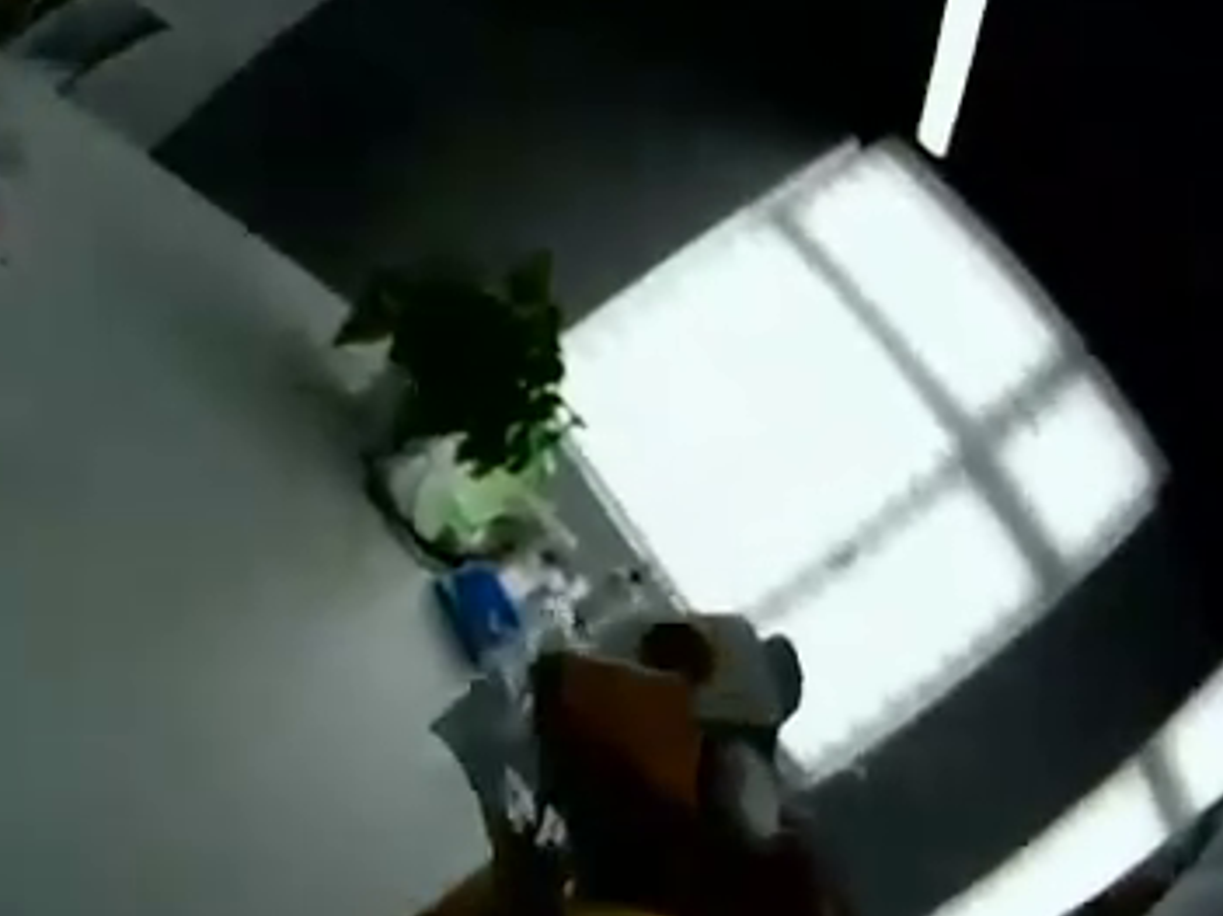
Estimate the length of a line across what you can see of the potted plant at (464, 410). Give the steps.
Real size ≈ 44.3 cm
Endpoints: (437, 264), (488, 534)
Size in the image = √((488 - 437)² + (534 - 264)²) = 275 px
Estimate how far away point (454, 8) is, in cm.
265.6
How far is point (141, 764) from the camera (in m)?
0.35
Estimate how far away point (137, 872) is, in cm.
30.0
